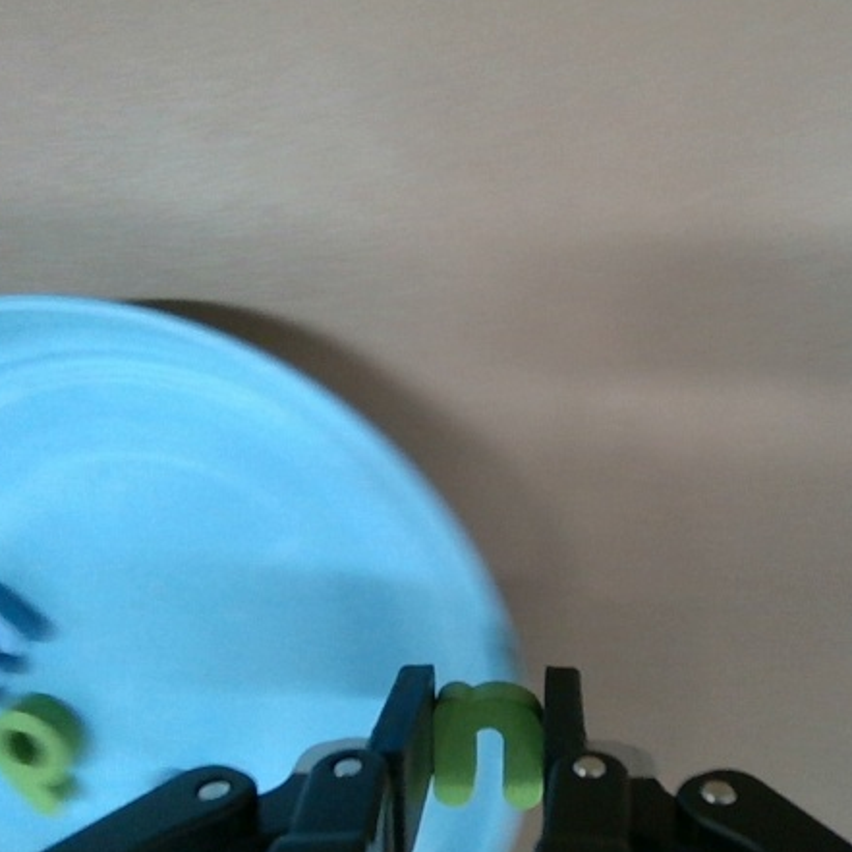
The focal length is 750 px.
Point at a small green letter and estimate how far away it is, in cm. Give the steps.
Position in the image: (35, 737)
Edges: (5, 711), (72, 778)
Apparent span = sqrt((72 - 5)^2 + (778 - 711)^2) = 95 px
Real span: about 2.6 cm
Distance = focal length * real span / apparent span = 750 * 2.6 / 95 = 20.5 cm
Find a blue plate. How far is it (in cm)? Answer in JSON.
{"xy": [228, 561], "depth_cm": 18.9}
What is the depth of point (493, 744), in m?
0.169
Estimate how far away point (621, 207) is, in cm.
16.8
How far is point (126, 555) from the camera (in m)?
0.191
